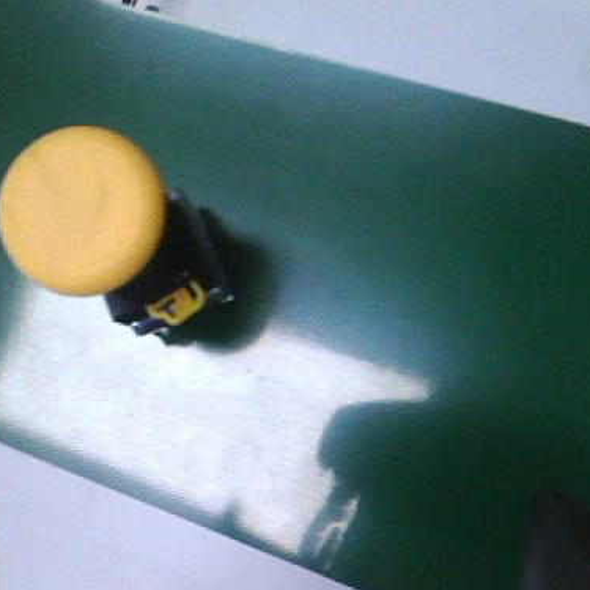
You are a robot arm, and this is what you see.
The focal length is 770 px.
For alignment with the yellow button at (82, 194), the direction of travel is left.
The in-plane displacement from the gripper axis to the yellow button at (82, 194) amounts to 3.8 cm left and 4.4 cm up.
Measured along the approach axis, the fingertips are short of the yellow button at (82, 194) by 6.0 cm.
